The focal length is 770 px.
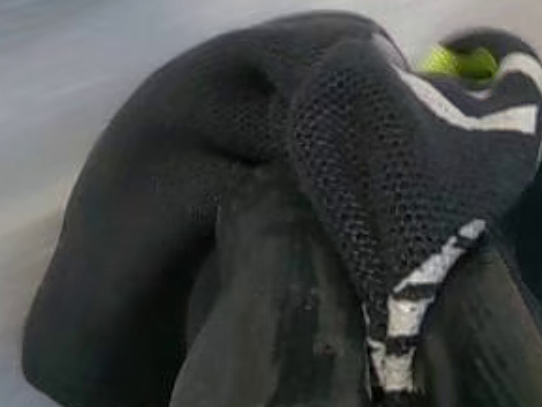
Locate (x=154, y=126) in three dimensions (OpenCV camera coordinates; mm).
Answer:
(-16, -11, 103)

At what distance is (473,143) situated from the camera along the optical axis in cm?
7.3

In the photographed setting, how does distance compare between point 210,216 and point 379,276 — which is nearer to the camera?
point 379,276

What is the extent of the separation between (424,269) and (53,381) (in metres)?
0.097

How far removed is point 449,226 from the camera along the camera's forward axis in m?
0.067

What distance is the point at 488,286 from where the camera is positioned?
6.7 centimetres

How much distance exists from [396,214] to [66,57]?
0.296 feet

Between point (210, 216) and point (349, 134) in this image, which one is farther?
point (210, 216)

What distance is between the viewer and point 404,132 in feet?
0.231

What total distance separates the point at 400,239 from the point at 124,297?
0.192 feet

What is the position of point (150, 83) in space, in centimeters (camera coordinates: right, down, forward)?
(-1.7, -1.7, 10.9)

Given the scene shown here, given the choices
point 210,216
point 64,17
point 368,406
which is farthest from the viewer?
point 64,17

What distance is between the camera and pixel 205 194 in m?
0.099

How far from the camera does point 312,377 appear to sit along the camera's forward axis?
60mm

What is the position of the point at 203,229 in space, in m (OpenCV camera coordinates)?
(-0.009, 0.003, 0.101)

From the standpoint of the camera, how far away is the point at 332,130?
0.072 metres

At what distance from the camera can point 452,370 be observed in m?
0.062

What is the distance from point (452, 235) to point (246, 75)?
0.123 feet

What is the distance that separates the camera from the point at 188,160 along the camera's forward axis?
100mm

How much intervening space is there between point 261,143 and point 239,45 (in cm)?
1.5

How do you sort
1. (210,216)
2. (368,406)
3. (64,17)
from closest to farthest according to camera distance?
1. (368,406)
2. (210,216)
3. (64,17)
